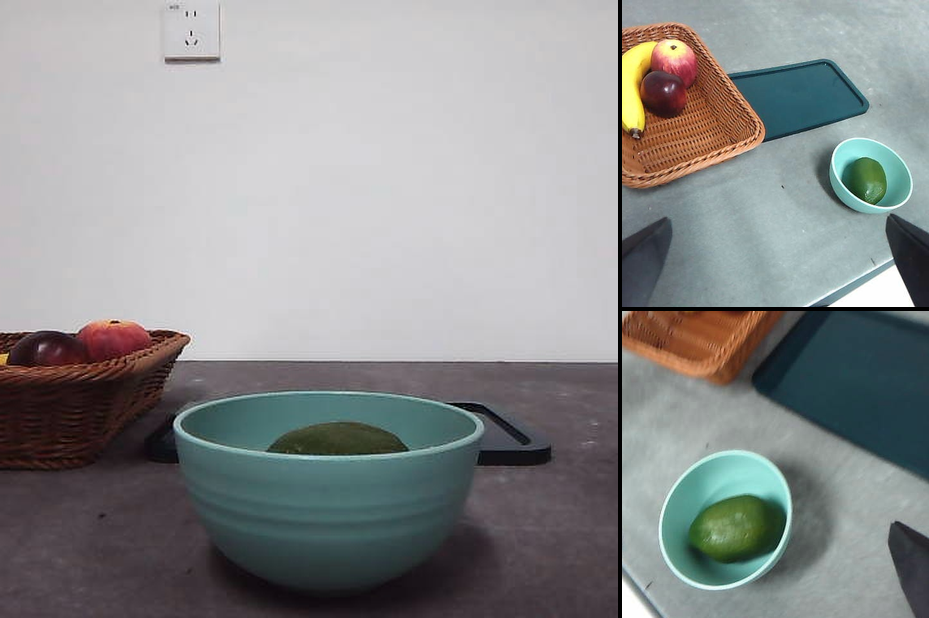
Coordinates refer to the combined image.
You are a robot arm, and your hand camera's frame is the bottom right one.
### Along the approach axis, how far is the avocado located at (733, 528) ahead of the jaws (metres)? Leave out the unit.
0.152

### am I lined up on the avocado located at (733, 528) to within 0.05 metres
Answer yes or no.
No.

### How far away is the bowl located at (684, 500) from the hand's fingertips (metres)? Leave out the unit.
0.227

